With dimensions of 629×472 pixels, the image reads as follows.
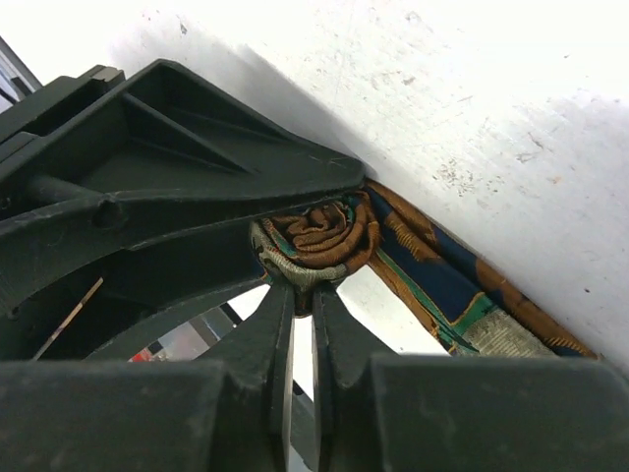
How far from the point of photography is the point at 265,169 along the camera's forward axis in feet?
0.452

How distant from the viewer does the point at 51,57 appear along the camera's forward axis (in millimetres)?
370

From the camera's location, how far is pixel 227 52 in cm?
17.3

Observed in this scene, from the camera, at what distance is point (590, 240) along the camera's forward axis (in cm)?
10.2

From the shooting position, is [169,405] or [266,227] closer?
[169,405]

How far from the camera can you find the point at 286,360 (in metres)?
0.095

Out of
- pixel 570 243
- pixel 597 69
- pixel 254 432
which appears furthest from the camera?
pixel 570 243

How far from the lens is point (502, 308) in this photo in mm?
130

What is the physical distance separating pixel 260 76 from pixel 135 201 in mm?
79

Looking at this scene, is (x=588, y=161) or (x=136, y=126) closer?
(x=588, y=161)

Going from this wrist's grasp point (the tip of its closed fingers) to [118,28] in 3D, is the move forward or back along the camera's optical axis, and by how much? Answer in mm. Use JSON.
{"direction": "forward", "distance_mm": 88}

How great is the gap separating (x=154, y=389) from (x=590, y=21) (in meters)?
0.097

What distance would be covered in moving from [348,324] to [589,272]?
0.063m

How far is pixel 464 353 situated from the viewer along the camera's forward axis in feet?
0.481

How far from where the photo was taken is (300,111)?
15.8 centimetres

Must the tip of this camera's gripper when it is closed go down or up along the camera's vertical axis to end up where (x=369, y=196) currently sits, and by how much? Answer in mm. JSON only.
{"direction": "up", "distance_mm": 32}

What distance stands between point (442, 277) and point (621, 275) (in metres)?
0.050

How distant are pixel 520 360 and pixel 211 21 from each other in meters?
0.175

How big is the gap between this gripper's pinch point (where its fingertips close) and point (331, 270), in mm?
16

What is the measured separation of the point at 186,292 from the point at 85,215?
0.178 feet

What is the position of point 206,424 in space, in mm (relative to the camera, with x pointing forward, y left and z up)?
(36, 9, -16)

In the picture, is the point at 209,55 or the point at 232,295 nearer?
the point at 232,295

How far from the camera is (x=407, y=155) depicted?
13.1 centimetres

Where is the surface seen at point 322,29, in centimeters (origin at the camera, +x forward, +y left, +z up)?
(13.0, -0.3, 6.3)

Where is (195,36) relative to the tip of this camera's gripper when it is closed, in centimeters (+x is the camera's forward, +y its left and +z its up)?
(3.5, 4.8, 10.5)

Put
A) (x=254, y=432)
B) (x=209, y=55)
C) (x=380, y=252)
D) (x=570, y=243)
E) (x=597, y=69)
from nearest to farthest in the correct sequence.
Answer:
(x=254, y=432), (x=597, y=69), (x=570, y=243), (x=380, y=252), (x=209, y=55)

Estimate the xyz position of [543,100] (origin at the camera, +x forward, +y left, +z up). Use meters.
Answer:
(0.094, -0.051, 0.030)
